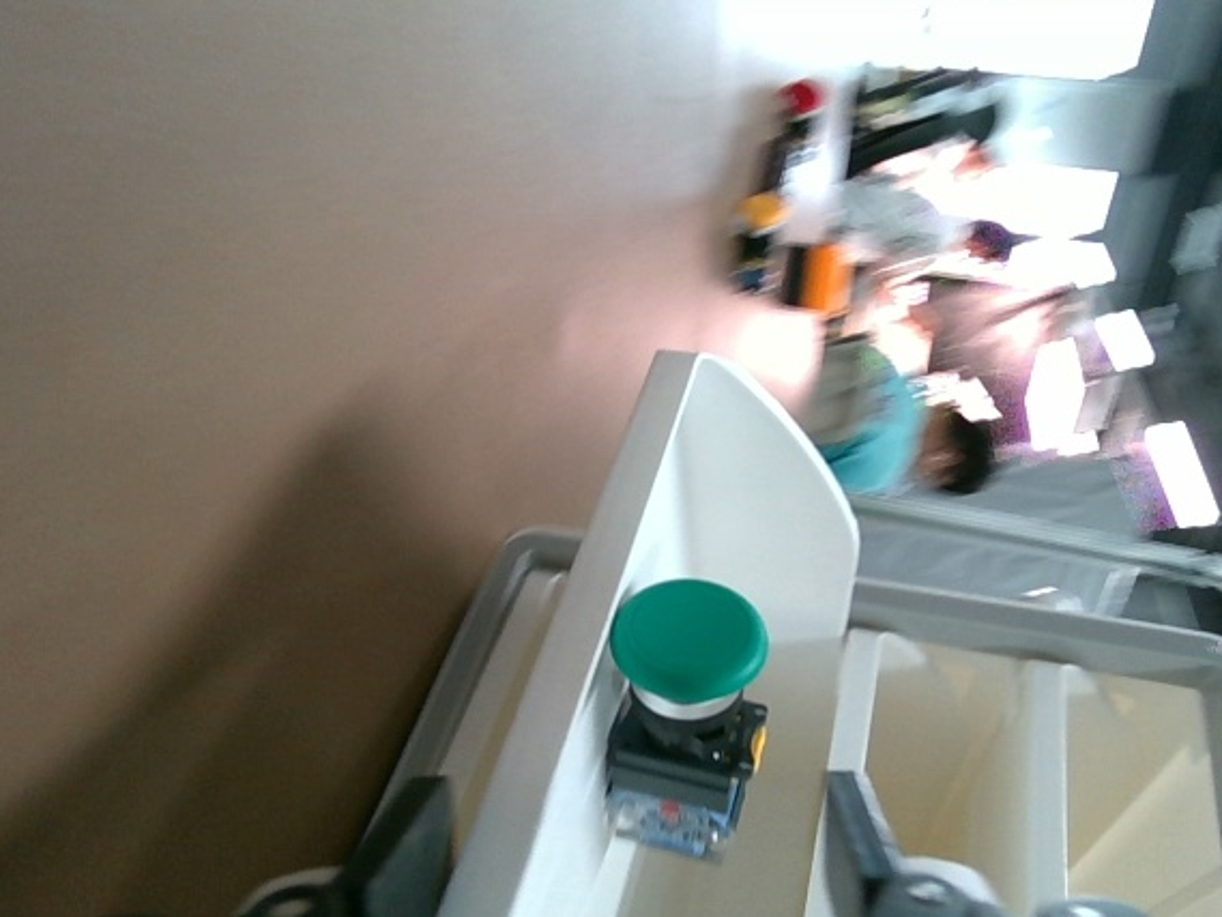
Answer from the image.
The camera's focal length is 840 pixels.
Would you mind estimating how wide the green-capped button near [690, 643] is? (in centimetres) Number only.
3.2
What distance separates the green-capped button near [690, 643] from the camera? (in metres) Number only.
0.166
